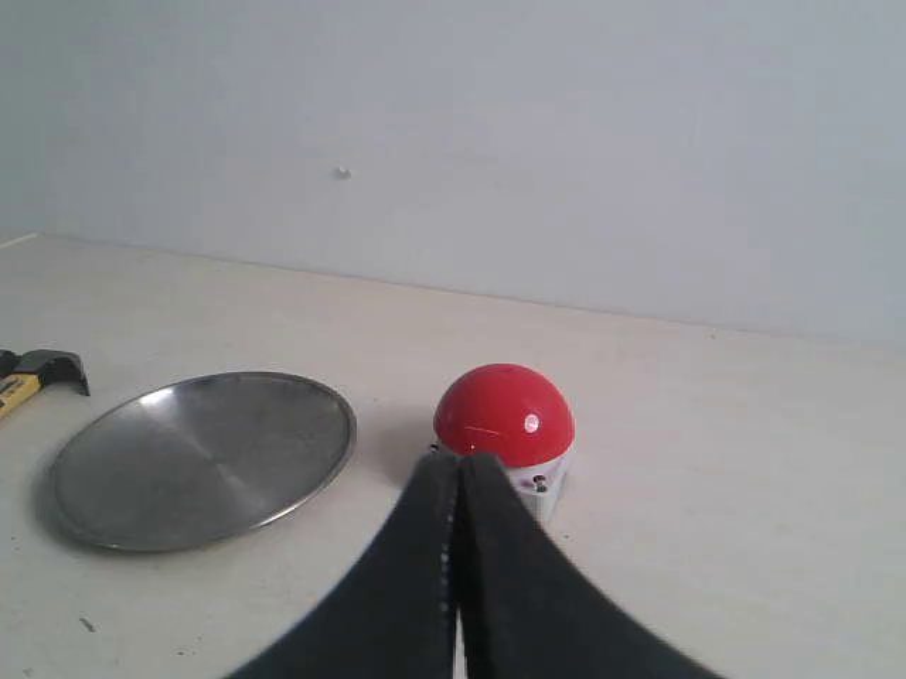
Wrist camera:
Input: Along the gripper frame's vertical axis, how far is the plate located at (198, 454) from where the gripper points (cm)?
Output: 19.7 cm down
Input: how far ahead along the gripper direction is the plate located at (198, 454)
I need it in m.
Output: 0.338 m
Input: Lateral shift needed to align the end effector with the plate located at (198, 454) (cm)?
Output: 17.9 cm to the left
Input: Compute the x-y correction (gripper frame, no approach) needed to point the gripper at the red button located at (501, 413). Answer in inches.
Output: 1.3 in to the right; 5.3 in down
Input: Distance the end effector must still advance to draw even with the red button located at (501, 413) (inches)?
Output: 11.0 in
